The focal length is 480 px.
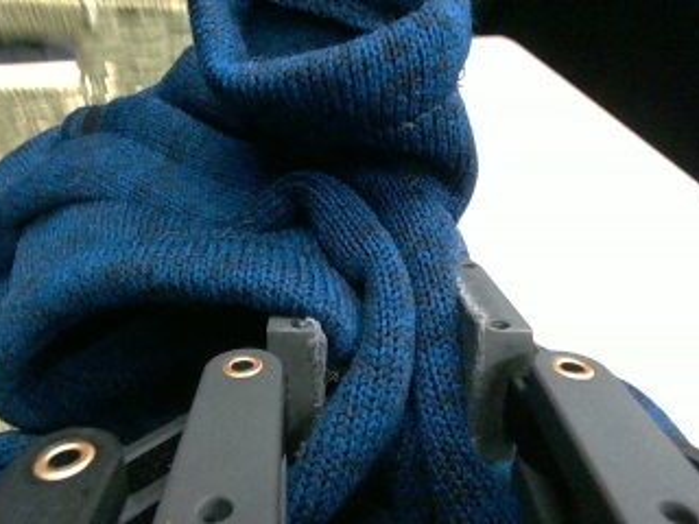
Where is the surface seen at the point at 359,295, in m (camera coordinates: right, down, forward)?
(0.002, 0.006, 0.090)

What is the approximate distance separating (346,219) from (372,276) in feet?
0.041

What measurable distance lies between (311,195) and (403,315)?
0.030 metres

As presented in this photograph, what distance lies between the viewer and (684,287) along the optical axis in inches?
18.09

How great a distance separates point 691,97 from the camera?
114.3 centimetres

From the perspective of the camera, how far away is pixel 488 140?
0.516 m

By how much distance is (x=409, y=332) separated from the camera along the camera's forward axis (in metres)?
0.084

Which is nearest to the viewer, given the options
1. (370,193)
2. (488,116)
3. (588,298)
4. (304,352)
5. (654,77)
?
(304,352)

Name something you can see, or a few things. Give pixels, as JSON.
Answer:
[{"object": "bunched blue knit garment", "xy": [234, 219]}]

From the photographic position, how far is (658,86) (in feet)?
3.847

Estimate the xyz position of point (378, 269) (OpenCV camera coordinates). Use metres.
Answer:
(0.005, 0.001, 0.089)

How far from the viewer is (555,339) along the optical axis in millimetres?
356

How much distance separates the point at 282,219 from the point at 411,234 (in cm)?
2.6

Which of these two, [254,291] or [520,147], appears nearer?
[254,291]

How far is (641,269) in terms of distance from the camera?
453 mm

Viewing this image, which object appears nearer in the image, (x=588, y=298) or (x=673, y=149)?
(x=588, y=298)

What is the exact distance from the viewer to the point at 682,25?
1.111m

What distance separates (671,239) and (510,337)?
0.535m
